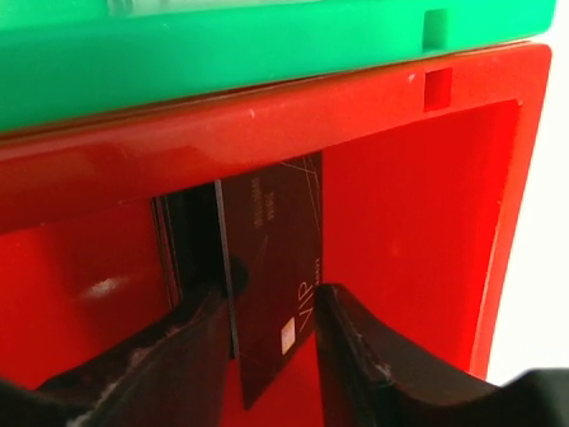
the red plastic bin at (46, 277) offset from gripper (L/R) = left: 0.06 m
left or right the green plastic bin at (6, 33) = left
